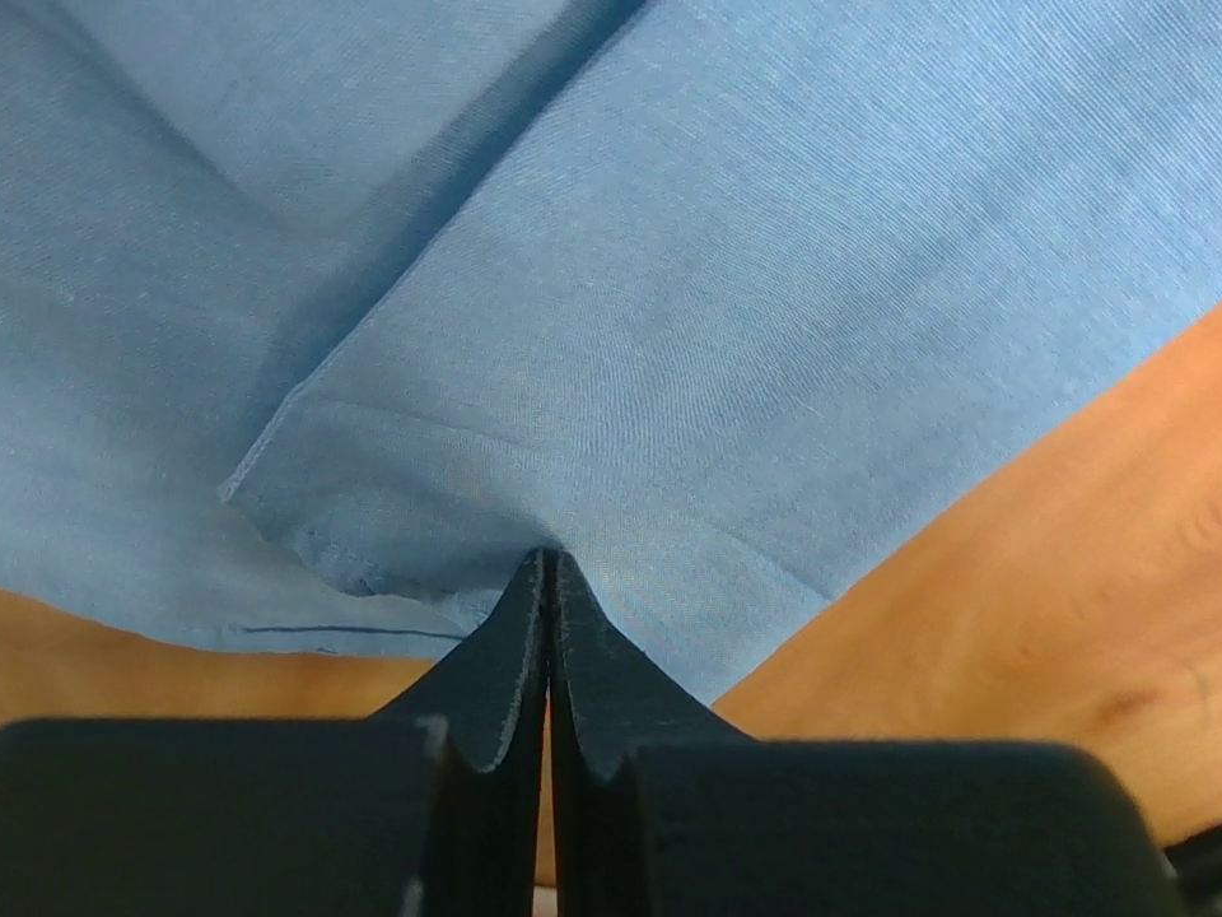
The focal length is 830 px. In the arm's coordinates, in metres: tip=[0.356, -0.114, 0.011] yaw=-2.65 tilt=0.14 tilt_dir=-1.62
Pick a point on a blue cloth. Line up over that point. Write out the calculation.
Blue cloth: at (646, 287)
Where the gripper would land: (548, 558)
Gap right in the image ≈ 0.013 m
Gap up in the image ≈ 0.056 m
Image right, in the arm's axes = (cos(yaw), sin(yaw)) = (cos(-2.65), sin(-2.65)) = (-0.882, -0.472)
Image up, in the arm's axes = (-sin(yaw), cos(yaw)) = (0.472, -0.882)
Move = gap right · image right + gap up · image up = 0.013 · (-0.882, -0.472) + 0.056 · (0.472, -0.882) = (0.015, -0.056) m
Target = tip + move = (0.356, -0.114) + (0.015, -0.056) = (0.371, -0.170) m
Length of the move = √(0.015² + (-0.056)²) = 0.058 m
Lined up already (within 0.02 m)? 0.058 ≥ 0.02, so no
